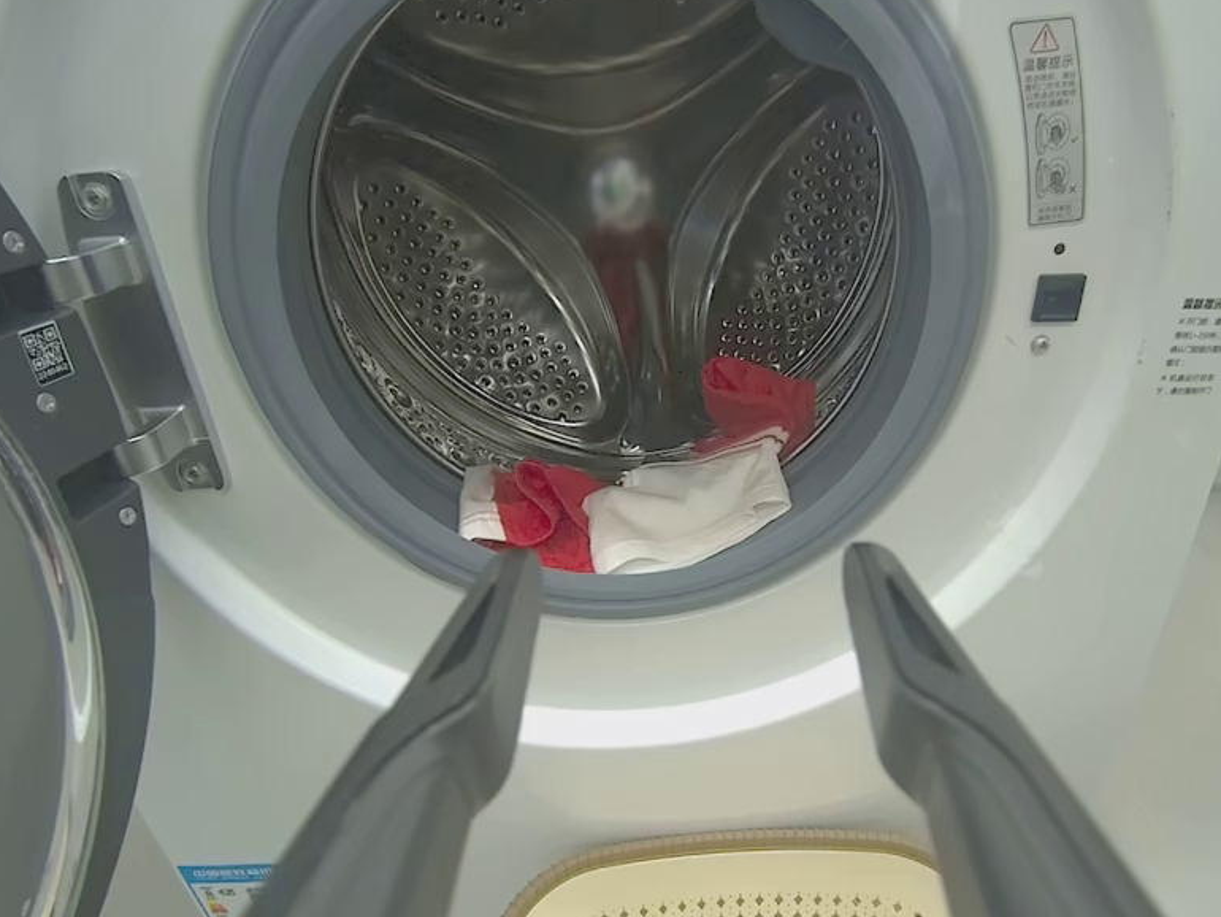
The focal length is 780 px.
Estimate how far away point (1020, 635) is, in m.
0.430
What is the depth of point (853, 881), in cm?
48.0
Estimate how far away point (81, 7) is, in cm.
27.1
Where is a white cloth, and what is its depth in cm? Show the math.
Pixel: (681, 508)
Opposite edges: (591, 533), (785, 487)
Size in pixels = sqrt((785 - 591)^2 + (533 - 487)^2) = 199 px
True size ≈ 10.6 cm
Distance from the camera = focal length * true size / size in pixels = 780 * 10.6 / 199 = 41.5 cm
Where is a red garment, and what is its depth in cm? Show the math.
Pixel: (539, 492)
Opposite edges: (498, 509), (587, 520)
Size in pixels = sqrt((587 - 498)^2 + (520 - 509)^2) = 90 px
True size ≈ 4.8 cm
Distance from the camera = focal length * true size / size in pixels = 780 * 4.8 / 90 = 41.6 cm
